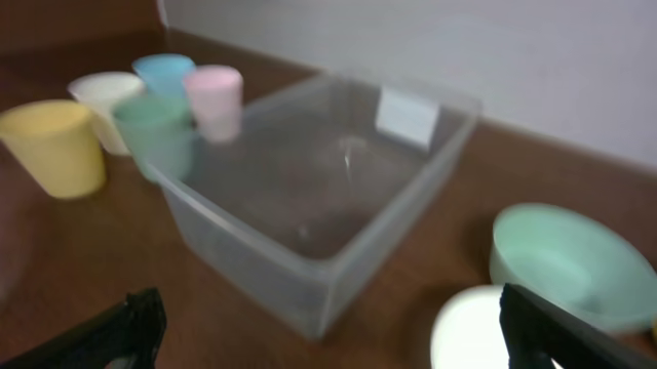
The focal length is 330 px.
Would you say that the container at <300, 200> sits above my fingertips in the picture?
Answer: Yes
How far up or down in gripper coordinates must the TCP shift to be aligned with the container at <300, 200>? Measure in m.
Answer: 0.106 meters down
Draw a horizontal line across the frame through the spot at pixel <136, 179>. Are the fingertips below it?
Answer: Yes
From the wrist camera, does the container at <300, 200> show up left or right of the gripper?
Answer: Left
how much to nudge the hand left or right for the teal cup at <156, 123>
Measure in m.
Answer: 0.174 meters left
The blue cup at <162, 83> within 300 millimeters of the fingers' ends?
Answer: No
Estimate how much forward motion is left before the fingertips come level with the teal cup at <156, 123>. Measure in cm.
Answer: Roughly 25.9 centimeters
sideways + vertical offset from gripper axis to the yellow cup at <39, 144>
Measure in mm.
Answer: 268 millimeters left / 23 millimeters down
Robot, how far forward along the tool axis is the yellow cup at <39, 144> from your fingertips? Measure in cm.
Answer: Roughly 22.1 centimeters
